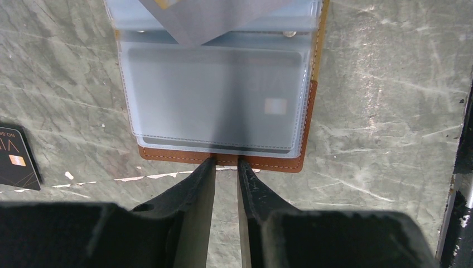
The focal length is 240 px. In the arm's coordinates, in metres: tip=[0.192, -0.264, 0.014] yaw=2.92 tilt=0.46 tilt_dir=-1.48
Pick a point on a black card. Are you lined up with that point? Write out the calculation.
Black card: at (18, 175)
Going straight down, the gripper lands at: (226, 163)
Error right in the picture ≈ -0.161 m
Error up in the picture ≈ -0.027 m
Picture right, in the arm's axes = (cos(yaw), sin(yaw)) = (cos(2.92), sin(2.92)) = (-0.976, 0.220)
Picture up, in the arm's axes = (-sin(yaw), cos(yaw)) = (-0.220, -0.976)
Move = error right × picture right + error up × picture up = -0.161 × (-0.976, 0.220) + (-0.027) × (-0.220, -0.976) = (0.163, -0.009) m
Target = tip + move = (0.192, -0.264) + (0.163, -0.009) = (0.355, -0.273) m
Distance to move = √(0.163² + (-0.009)²) = 0.163 m
Lined up (within 0.02 m)? 0.163 ≥ 0.02, so no
